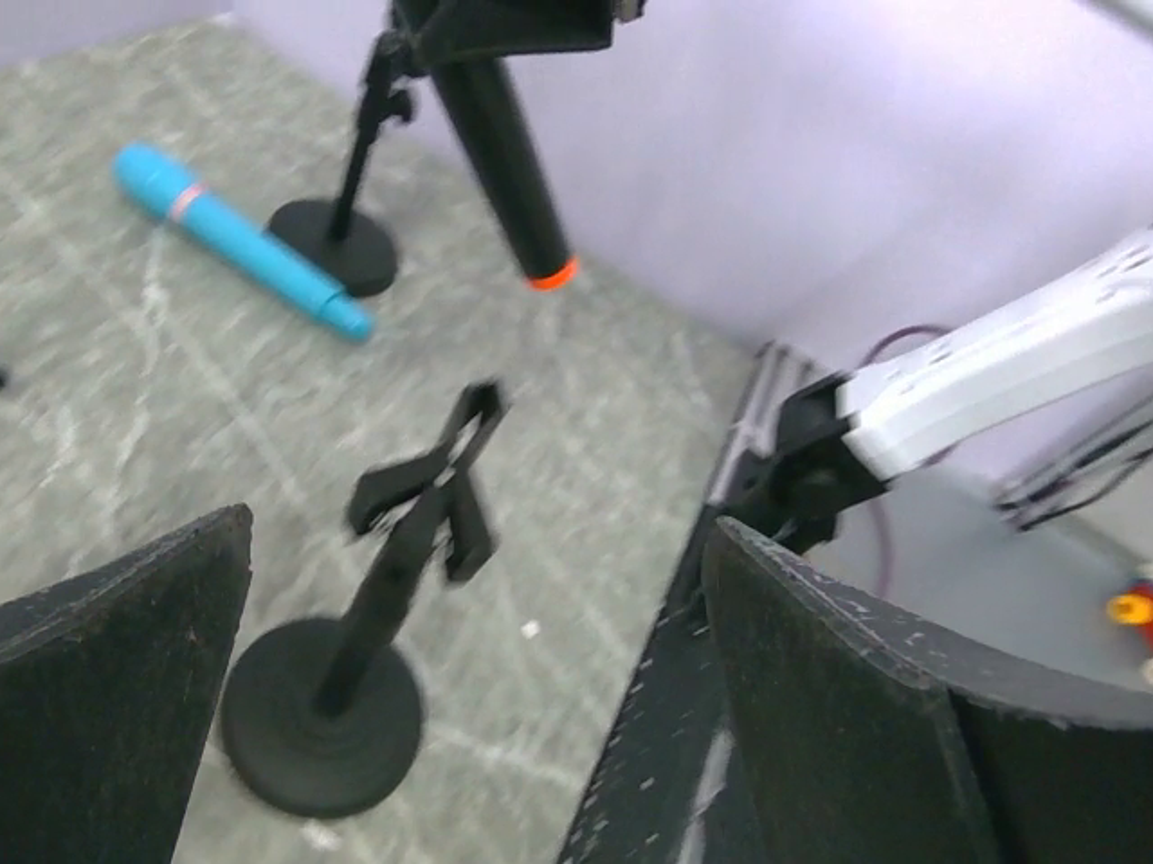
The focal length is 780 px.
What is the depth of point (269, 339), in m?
0.588
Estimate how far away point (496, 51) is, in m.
0.326
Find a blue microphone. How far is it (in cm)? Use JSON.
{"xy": [161, 184], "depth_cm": 59.4}
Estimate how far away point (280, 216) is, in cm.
65.4
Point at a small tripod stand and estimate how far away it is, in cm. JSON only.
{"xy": [319, 701], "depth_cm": 40.4}
